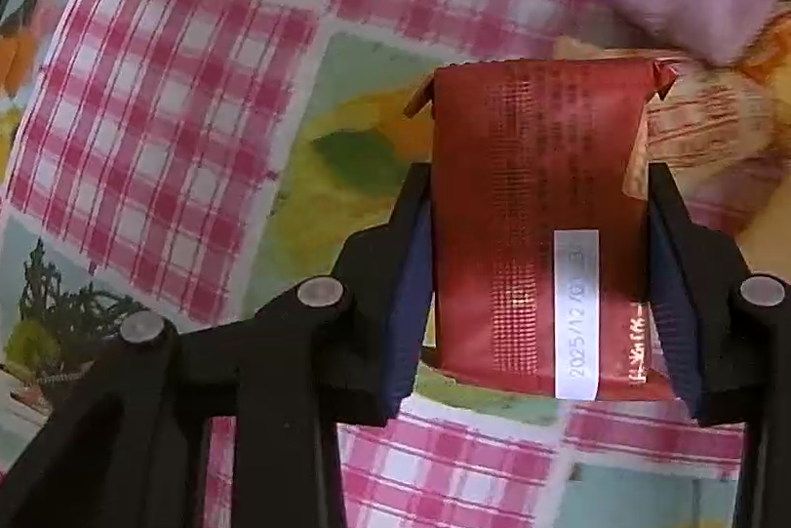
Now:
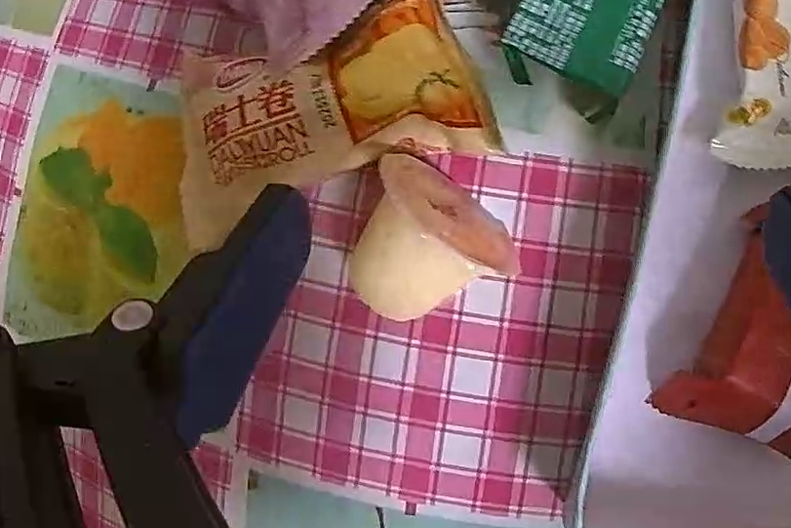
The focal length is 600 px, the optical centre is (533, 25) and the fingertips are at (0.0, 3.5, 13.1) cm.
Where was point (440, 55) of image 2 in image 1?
out of view
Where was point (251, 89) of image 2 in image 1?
[688, 91]
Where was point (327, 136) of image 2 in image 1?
[751, 139]
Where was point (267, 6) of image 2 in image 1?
[710, 12]
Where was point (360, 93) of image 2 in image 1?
[788, 102]
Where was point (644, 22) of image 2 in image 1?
out of view
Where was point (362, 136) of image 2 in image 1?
[778, 140]
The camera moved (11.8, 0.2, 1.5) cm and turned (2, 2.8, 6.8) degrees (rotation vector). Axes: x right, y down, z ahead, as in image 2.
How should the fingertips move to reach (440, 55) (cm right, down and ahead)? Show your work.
In image 1: out of view, so can't triangulate
Depth: about 17.3 cm
Right of the camera = (x - centre x) * depth / focal length = (440 - 533) * 17.3 / 600 = -2.7 cm
Down from the camera = (y - centre y) * depth / focal length = (55 - 25) * 17.3 / 600 = 0.9 cm
Offset = (right, down, depth) - fingertips = (-2.7, 0.9, 17.3) - (0.0, 3.5, 13.1) = (-2.7, -2.6, 4.2) cm
Between the fingers? no
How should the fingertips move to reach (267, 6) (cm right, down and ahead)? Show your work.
In image 1: (710, 12)
Lens distortion: significant, but it mostly cancels in the depth
With the camera's turn undone = (710, 12) rotated by (-2, -2.8, -6.8) degrees = (677, 14)
Shift in x = 677 - 267 = 410 px
Pixels from centre = 677 - 533 = 144 px
Depth = (focal length * move right - pixels from centre * move ahead) / shift = (600 * 11.8 - 144 * 1.5) / 410 = (7080 - 216) / 410 = 6864 / 410 = 16.7 cm
Right of the camera: about -8.0 cm
Down from the camera: about -0.6 cm
Offset = (right, down, depth) - fingertips = (-8.0, -0.6, 16.7) - (0.0, 3.5, 13.1) = (-8.0, -4.1, 3.6) cm
Between the fingers? no
